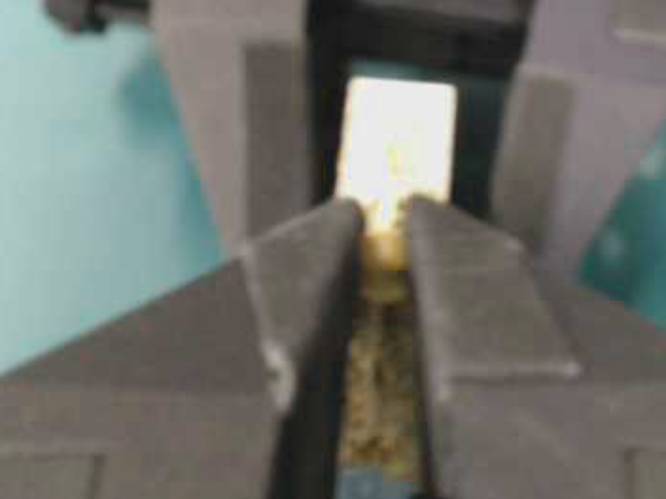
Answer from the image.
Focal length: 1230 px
closer one (the spot at pixel <625, 222>, the spot at pixel <521, 227>): the spot at pixel <521, 227>
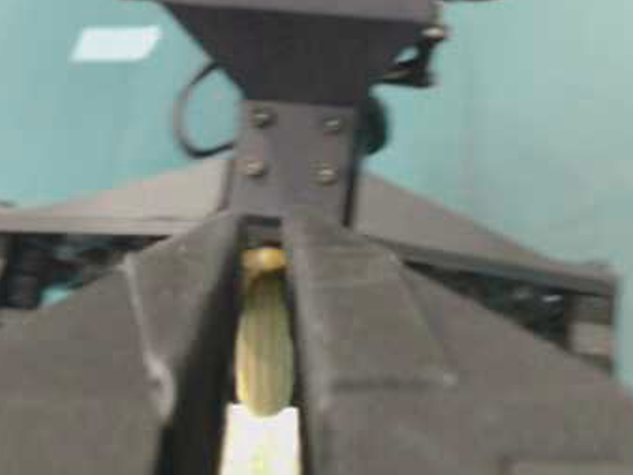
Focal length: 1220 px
closer one (the spot at pixel <211, 83>, the spot at pixel <185, 214>): the spot at pixel <185, 214>
